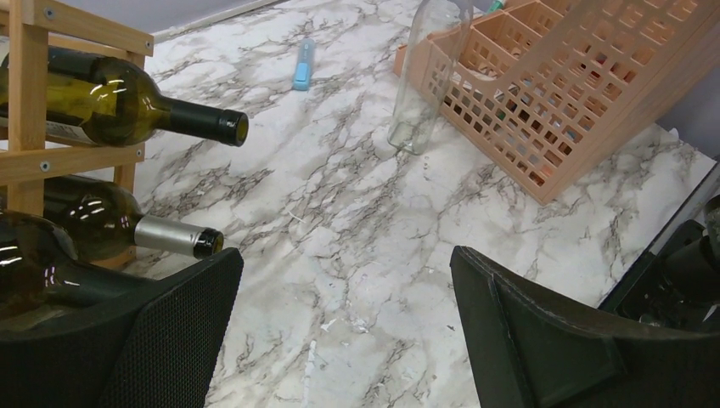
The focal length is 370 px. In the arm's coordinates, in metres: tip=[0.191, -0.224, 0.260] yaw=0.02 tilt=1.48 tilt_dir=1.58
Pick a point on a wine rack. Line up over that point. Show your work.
Wine rack: at (41, 23)
Going straight down, the gripper lands at: (329, 375)
Gap right in the picture: about -0.207 m
Gap up in the picture: about 0.173 m
Picture right, in the arm's axes = (cos(yaw), sin(yaw)) = (cos(0.02), sin(0.02)) = (1.000, 0.020)
Picture up, in the arm's axes = (-sin(yaw), cos(yaw)) = (-0.020, 1.000)
Move = gap right * picture right + gap up * picture up = -0.207 * (1.000, 0.020) + 0.173 * (-0.020, 1.000) = (-0.210, 0.169) m
Target = tip + move = (0.191, -0.224) + (-0.210, 0.169) = (-0.019, -0.055) m
Length of the move = sqrt((-0.210)^2 + 0.169^2) = 0.270 m
Lined up before the move (within 0.02 m)? 0.270 >= 0.02, so no
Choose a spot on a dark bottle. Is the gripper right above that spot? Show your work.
Dark bottle: at (46, 276)
Going straight down, the gripper lands at: (329, 375)
Gap right in the picture: about -0.174 m
Gap up in the picture: about 0.021 m
Picture right, in the arm's axes = (cos(yaw), sin(yaw)) = (cos(0.02), sin(0.02)) = (1.000, 0.020)
Picture up, in the arm's axes = (-sin(yaw), cos(yaw)) = (-0.020, 1.000)
Move = gap right * picture right + gap up * picture up = -0.174 * (1.000, 0.020) + 0.021 * (-0.020, 1.000) = (-0.174, 0.018) m
Target = tip + move = (0.191, -0.224) + (-0.174, 0.018) = (0.017, -0.206) m
Length of the move = sqrt((-0.174)^2 + 0.018^2) = 0.175 m
Lined up (within 0.02 m)? 0.175 >= 0.02, so no
